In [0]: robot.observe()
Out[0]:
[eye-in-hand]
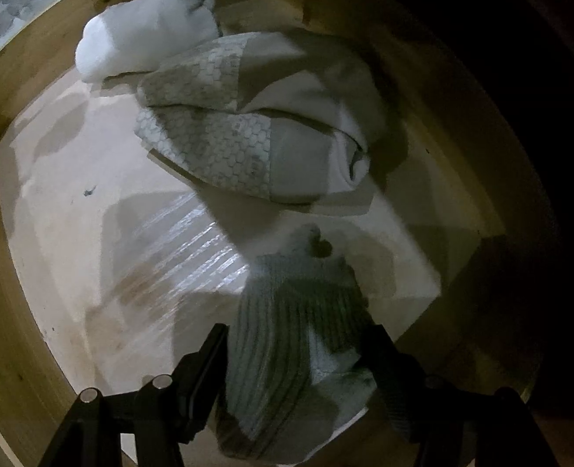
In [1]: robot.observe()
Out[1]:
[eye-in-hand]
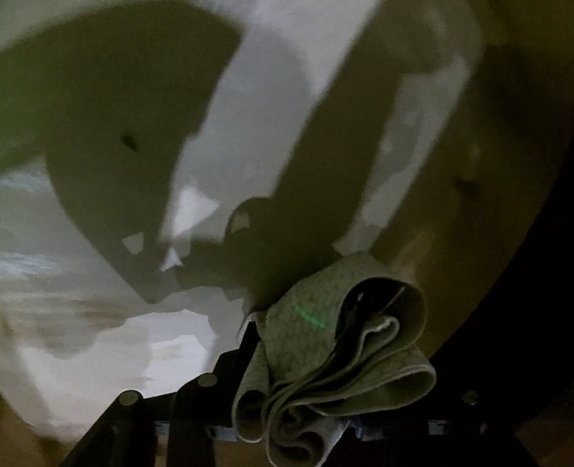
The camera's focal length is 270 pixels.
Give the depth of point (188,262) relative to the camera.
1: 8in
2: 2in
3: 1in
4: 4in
4
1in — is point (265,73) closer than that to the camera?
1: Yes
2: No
2
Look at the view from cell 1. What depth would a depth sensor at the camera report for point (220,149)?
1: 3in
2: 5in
1
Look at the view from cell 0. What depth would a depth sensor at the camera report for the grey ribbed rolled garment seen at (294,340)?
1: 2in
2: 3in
2
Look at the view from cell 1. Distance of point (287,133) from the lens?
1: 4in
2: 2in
1
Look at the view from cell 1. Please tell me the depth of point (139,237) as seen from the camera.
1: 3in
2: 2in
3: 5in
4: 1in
1
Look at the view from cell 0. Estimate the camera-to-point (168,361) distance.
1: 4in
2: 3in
1
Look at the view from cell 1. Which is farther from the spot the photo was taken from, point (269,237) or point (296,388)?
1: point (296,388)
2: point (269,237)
2
